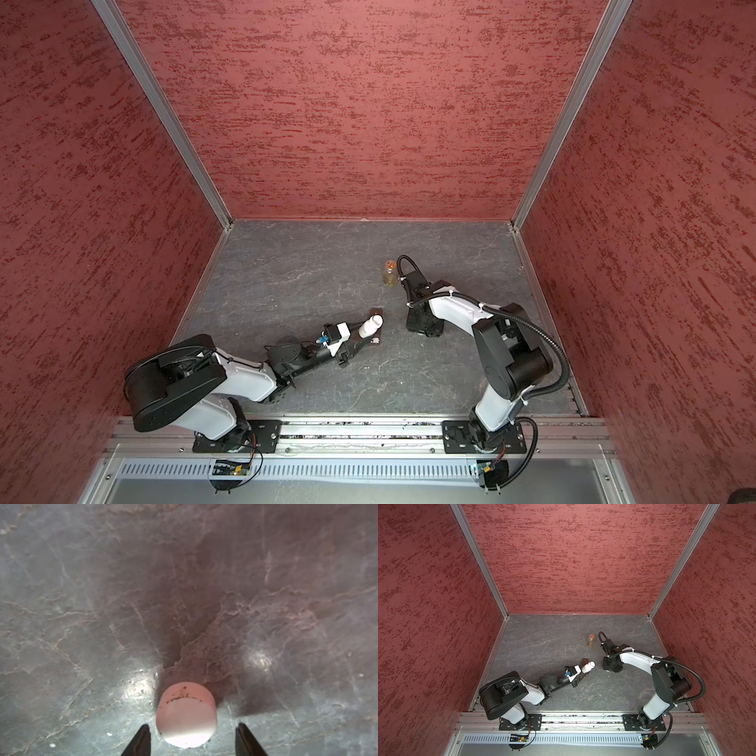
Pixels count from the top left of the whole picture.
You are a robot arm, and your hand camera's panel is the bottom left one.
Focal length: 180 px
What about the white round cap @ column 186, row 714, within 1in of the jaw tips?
yes
